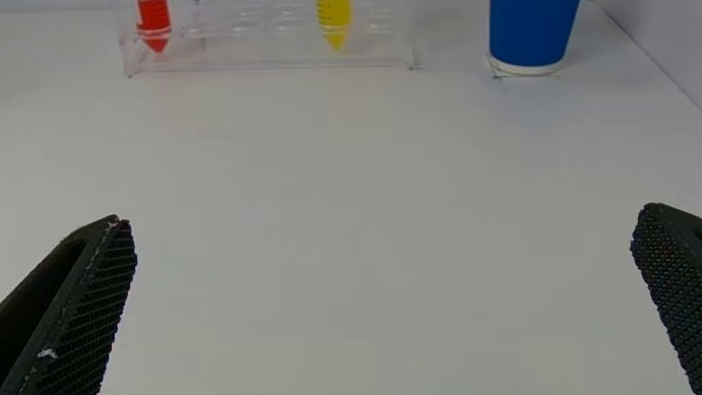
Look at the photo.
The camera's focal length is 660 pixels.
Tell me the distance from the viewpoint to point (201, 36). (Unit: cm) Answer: 57.2 cm
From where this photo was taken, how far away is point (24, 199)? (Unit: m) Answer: 0.401 m
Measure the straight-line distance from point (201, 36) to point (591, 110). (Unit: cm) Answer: 32.0 cm
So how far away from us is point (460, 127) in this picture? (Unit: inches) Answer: 18.5 in
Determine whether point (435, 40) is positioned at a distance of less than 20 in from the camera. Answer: nope
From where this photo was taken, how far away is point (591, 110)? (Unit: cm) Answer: 49.0 cm
